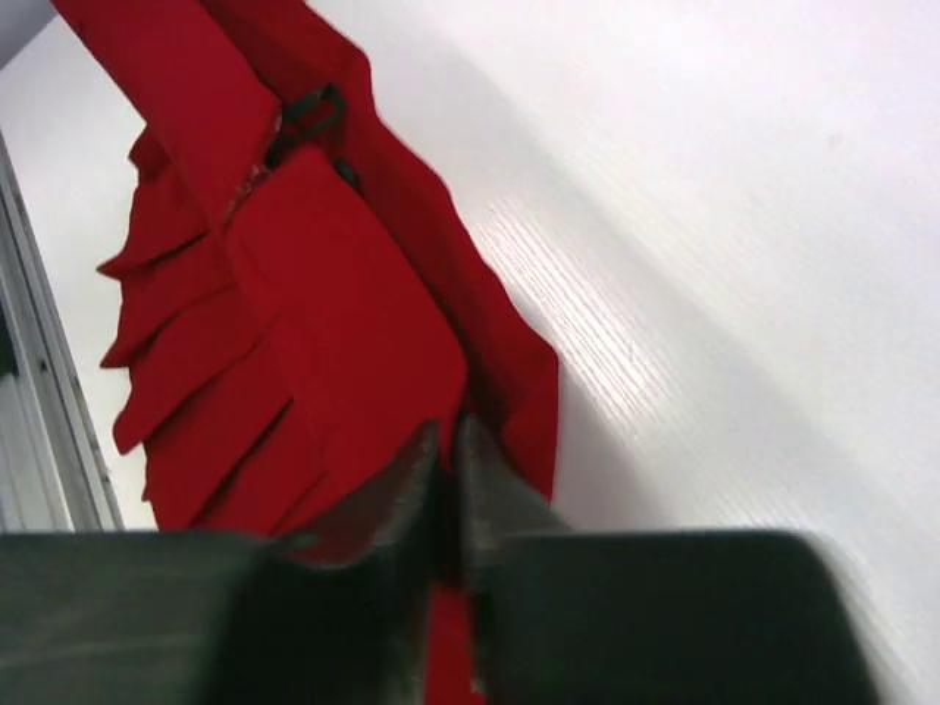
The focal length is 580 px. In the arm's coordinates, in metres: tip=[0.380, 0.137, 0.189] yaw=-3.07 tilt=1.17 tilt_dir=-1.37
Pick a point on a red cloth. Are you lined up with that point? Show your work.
Red cloth: pixel (262, 434)
Going straight down, the gripper lands at: (562, 475)
Error right in the image ≈ -0.150 m
Error up in the image ≈ 0.024 m
Image right, in the arm's axes = (cos(yaw), sin(yaw)) = (cos(-3.07), sin(-3.07)) = (-0.997, -0.072)
Image up, in the arm's axes = (-sin(yaw), cos(yaw)) = (0.072, -0.997)
Move = error right * image right + error up * image up = -0.150 * (-0.997, -0.072) + 0.024 * (0.072, -0.997) = (0.151, -0.013) m
New position = tip + move = (0.380, 0.137) + (0.151, -0.013) = (0.531, 0.124) m
Distance to move = sqrt(0.151^2 + (-0.013)^2) = 0.152 m
Lined up (within 0.02 m)? 0.152 >= 0.02, so no
